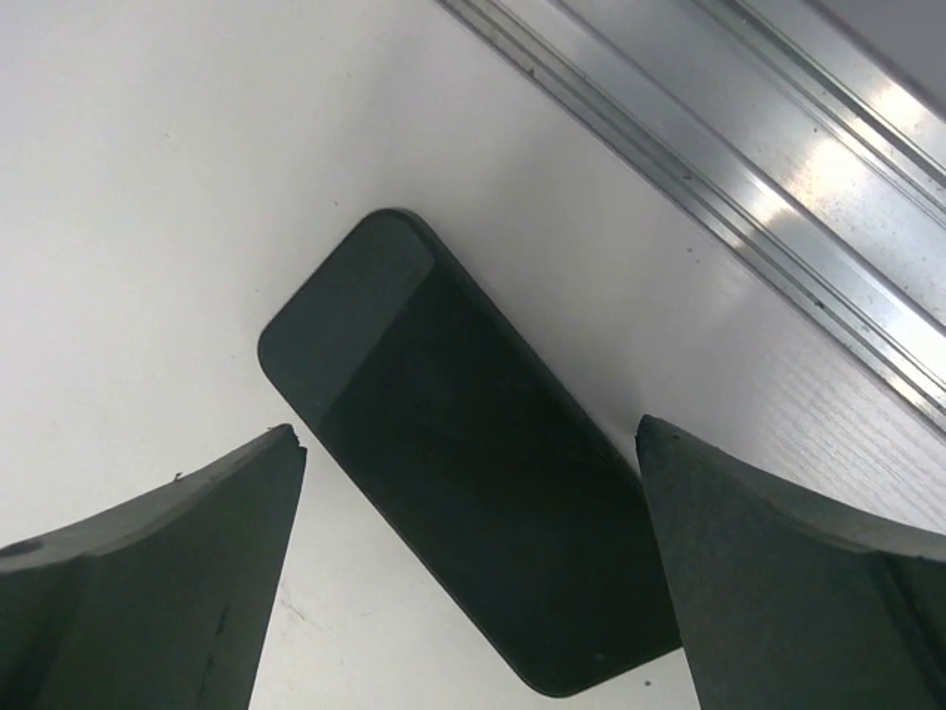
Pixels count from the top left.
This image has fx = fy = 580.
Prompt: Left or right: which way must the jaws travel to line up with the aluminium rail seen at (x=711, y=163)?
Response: Right.

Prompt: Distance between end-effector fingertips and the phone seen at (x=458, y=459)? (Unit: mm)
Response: 21 millimeters.

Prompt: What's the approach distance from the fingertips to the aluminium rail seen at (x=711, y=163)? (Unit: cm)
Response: 4.3 centimeters.

